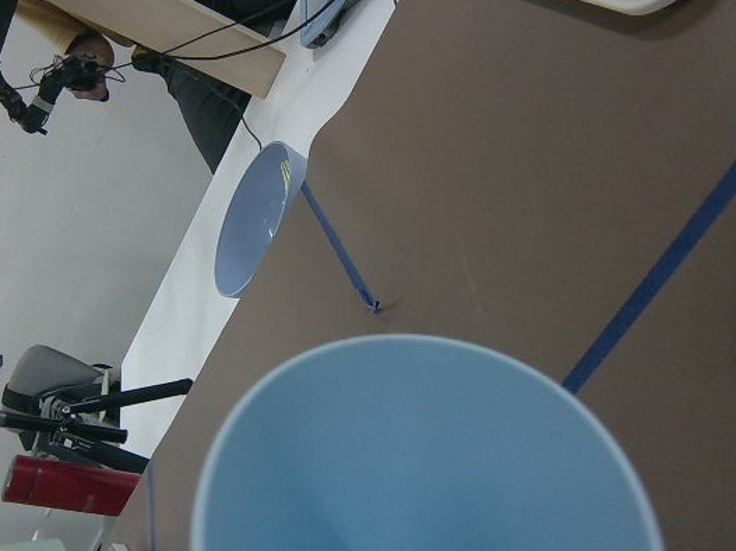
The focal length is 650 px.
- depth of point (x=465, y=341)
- 37.9 cm.
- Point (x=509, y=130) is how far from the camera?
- 40.1 cm.
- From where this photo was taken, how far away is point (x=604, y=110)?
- 34.2 cm.
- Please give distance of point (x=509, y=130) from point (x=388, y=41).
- 22.4 cm.
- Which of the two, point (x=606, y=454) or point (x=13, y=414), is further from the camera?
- Point (x=13, y=414).
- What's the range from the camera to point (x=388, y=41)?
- 57.8 cm.
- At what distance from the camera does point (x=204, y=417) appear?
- 68.2 cm.
